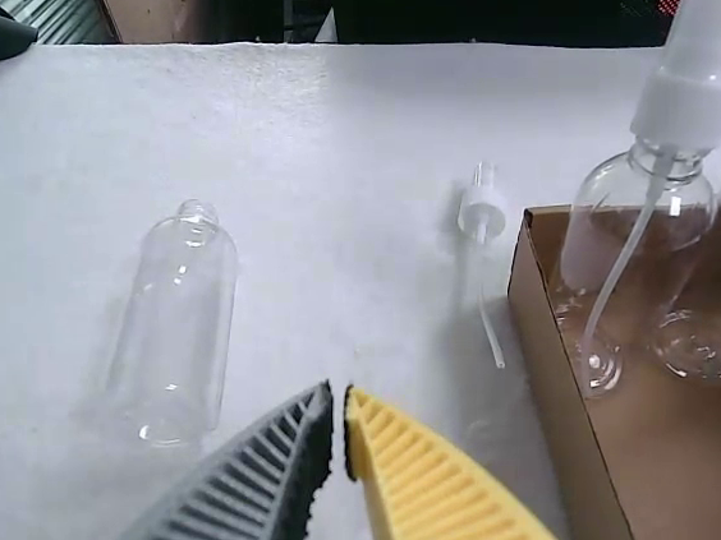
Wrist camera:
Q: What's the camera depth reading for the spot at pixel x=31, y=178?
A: 334 mm.
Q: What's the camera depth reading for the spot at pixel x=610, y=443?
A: 212 mm.
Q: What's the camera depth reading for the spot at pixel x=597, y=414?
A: 220 mm.
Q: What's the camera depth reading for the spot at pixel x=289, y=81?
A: 397 mm.
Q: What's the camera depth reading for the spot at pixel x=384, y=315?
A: 258 mm.
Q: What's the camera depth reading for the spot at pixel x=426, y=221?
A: 298 mm.
